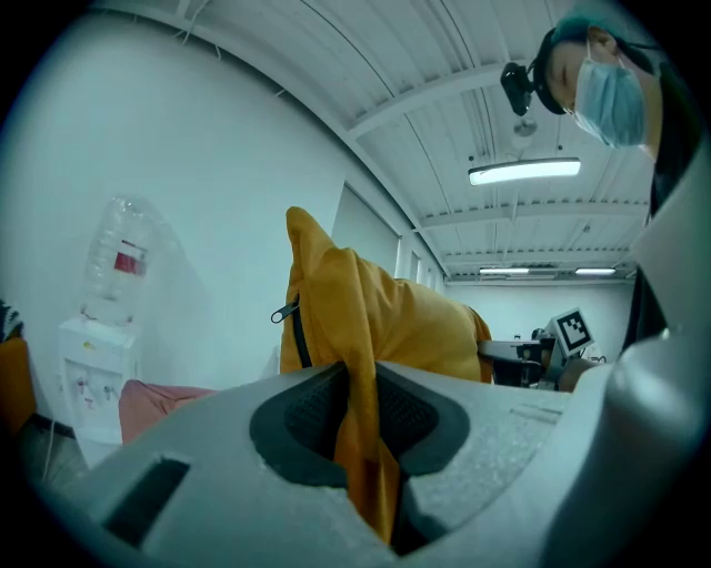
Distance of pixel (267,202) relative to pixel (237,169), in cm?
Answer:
29.4
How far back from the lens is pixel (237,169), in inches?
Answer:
31.6
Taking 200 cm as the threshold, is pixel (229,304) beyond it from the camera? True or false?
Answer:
false
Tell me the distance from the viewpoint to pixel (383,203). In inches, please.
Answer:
86.0
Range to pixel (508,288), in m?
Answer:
3.685
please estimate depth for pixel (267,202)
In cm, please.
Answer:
98.2
